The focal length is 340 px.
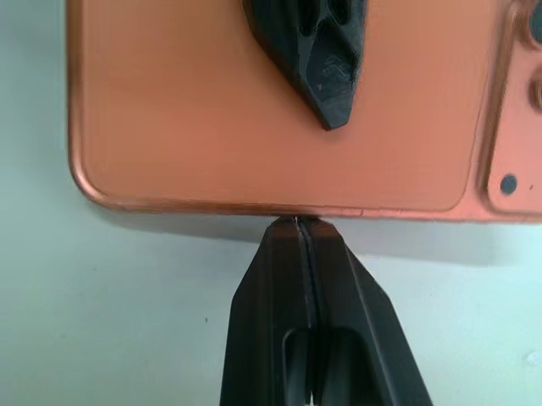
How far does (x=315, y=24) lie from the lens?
0.262ft

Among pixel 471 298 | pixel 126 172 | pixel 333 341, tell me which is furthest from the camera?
pixel 471 298

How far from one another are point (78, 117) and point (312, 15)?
0.061 metres

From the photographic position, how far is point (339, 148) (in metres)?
0.093

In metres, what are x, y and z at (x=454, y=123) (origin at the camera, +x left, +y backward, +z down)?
(-0.057, -0.100, -0.024)

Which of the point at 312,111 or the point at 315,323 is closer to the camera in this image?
the point at 315,323

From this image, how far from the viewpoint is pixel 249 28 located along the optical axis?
8.3cm

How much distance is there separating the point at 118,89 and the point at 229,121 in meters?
0.027

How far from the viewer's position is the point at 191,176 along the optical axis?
85 mm

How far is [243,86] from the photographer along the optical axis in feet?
0.281

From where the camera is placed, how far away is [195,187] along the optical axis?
8.6 centimetres

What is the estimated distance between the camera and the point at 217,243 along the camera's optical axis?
0.330 ft

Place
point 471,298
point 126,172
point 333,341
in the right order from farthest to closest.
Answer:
point 471,298 → point 126,172 → point 333,341

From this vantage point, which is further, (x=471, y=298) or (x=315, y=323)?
(x=471, y=298)

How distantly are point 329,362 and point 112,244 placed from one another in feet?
0.224

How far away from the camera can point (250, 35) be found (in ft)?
0.274

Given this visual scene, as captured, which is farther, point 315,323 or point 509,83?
point 509,83

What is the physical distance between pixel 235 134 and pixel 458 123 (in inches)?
2.68

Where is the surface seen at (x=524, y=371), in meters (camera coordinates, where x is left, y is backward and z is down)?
(-0.105, -0.135, 0.069)

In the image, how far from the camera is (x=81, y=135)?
0.079 m

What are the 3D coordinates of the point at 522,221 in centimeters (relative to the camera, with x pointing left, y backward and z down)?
(-8.5, -11.0, 0.6)

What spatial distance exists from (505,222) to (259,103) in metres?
0.090

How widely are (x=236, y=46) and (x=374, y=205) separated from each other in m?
0.058
